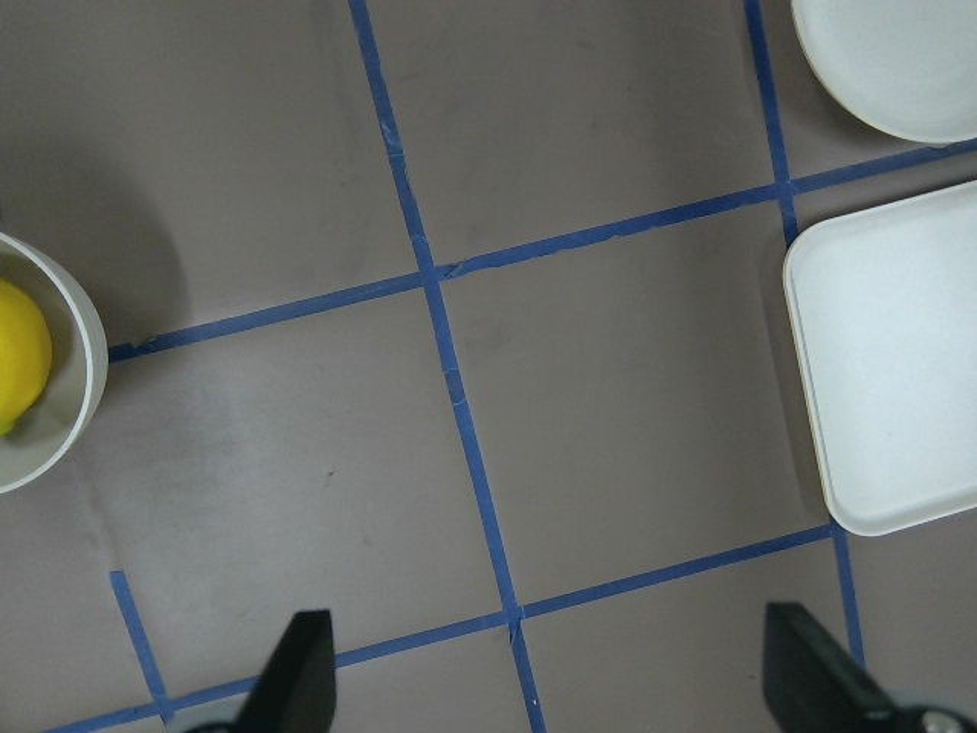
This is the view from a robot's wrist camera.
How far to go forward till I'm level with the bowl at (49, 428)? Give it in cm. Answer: 27.4 cm
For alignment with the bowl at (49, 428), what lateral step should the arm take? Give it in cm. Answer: Left by 28.4 cm
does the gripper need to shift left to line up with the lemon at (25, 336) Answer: Yes
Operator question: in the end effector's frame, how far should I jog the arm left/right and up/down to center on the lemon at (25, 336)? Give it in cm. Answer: Left by 27.5 cm, then up by 4.8 cm
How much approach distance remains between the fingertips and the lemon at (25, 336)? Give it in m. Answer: 0.244 m
